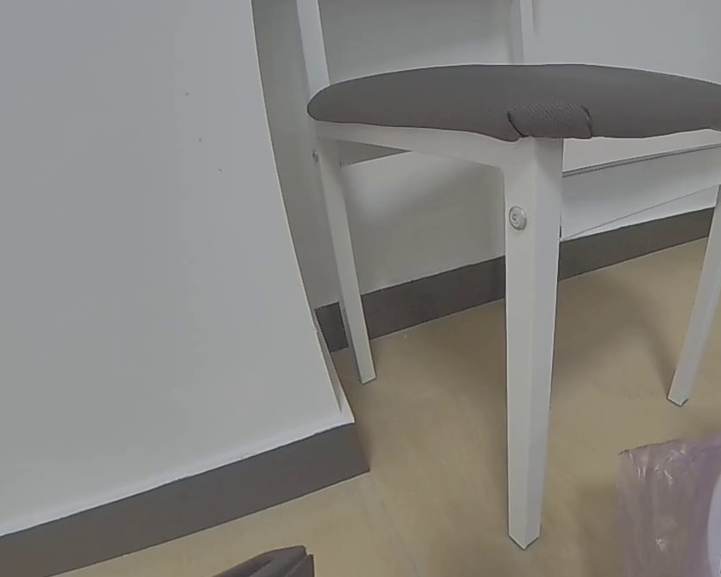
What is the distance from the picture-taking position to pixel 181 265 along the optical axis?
1.311 feet

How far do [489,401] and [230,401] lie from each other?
0.360m

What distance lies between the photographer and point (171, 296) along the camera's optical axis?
0.407 meters

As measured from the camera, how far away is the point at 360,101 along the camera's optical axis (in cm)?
36.5

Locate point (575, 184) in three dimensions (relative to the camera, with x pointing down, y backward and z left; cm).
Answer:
(-6.7, -24.8, -12.8)

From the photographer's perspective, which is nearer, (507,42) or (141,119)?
(141,119)

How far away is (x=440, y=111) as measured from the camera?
25.8 centimetres

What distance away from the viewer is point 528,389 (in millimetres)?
300

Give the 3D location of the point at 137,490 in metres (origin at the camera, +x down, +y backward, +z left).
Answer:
(0.214, -0.468, 0.262)

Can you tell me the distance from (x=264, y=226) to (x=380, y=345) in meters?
0.433

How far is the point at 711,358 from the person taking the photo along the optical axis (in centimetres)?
57.9

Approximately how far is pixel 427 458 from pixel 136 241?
1.357 ft

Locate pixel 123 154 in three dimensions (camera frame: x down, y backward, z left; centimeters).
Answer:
(-10.7, -35.1, 19.5)

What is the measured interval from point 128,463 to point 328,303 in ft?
1.315

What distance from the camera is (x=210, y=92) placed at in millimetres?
351

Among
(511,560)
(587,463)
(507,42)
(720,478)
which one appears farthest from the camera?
(507,42)

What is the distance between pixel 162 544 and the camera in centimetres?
50.4

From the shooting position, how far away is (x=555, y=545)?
1.295ft

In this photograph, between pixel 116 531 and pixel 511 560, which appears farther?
pixel 116 531

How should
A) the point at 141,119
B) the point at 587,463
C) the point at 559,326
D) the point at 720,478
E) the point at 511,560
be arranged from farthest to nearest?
the point at 559,326, the point at 587,463, the point at 511,560, the point at 141,119, the point at 720,478

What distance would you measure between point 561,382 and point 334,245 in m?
0.395

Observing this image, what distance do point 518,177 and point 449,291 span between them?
591mm

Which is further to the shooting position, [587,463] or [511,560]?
[587,463]
